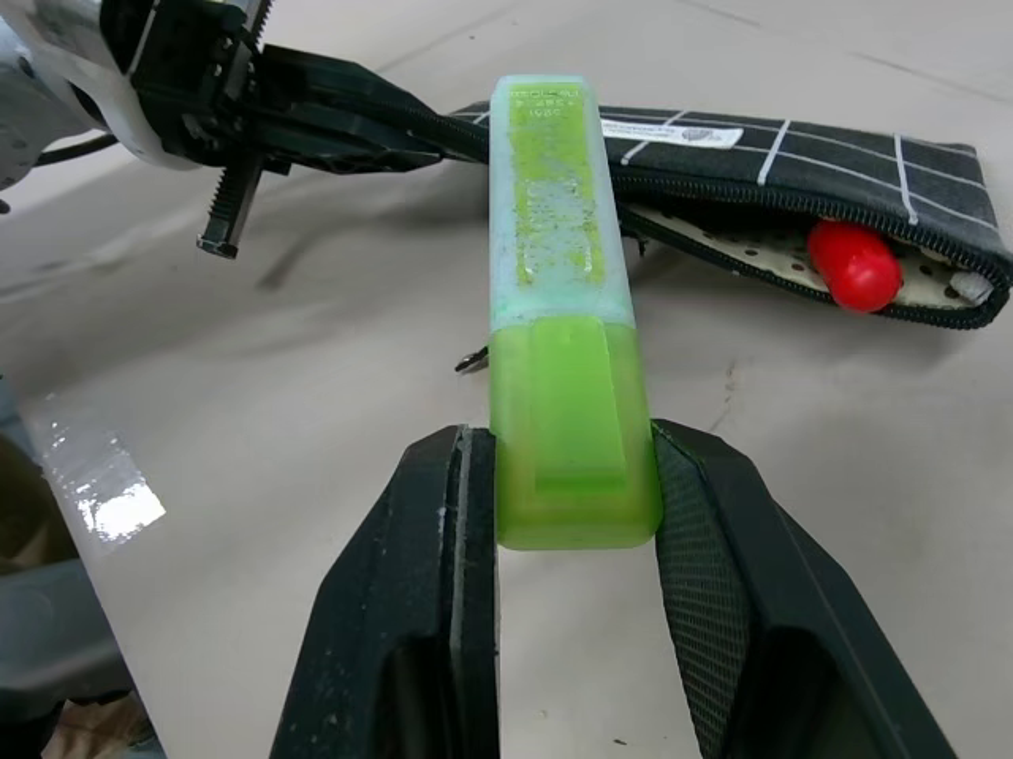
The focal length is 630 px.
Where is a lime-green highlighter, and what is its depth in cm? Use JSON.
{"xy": [572, 422], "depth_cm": 9.0}
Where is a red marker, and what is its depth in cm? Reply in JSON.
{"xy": [857, 264], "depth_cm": 16.8}
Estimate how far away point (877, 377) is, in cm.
20.1
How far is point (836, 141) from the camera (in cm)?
19.2
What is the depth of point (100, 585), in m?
0.21
